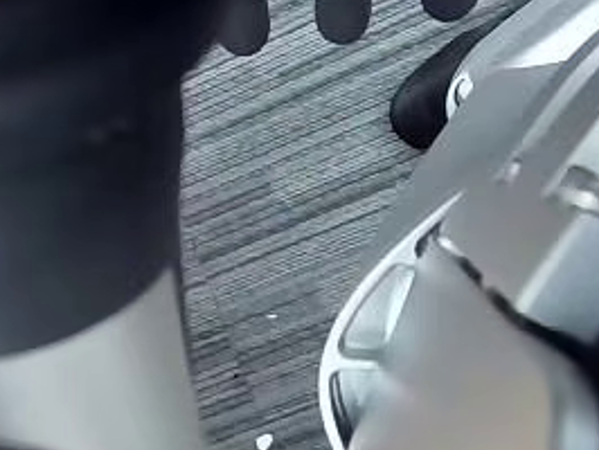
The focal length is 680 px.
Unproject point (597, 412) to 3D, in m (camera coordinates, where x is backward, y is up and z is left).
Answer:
(-0.095, -0.024, -0.039)

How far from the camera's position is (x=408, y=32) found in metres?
0.583

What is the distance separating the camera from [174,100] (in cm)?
6.4

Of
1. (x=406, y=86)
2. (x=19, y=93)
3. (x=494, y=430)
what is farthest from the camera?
(x=406, y=86)

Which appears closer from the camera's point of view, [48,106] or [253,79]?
[48,106]

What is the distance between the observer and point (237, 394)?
2.057 ft

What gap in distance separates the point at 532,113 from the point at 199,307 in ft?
1.684

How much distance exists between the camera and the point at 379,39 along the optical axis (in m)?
0.588

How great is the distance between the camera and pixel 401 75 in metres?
0.587

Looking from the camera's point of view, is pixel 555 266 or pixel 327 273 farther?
pixel 327 273

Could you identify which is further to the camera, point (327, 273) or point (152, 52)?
point (327, 273)

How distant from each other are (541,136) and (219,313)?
1.704 feet

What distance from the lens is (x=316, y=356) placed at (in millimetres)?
614

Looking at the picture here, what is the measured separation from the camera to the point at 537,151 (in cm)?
12.6

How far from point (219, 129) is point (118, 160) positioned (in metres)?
0.563

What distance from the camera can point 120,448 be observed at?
0.075m

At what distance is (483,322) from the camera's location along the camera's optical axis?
4.46 inches

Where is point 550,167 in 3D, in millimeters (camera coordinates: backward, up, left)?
(-121, 10, -43)

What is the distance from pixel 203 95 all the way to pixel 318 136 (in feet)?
0.369

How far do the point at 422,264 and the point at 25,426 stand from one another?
0.314 feet

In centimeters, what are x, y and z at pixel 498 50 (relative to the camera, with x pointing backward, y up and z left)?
(-44.7, 11.4, -12.8)

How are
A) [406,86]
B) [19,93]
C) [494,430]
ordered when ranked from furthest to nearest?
[406,86], [494,430], [19,93]

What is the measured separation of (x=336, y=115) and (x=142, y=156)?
544mm
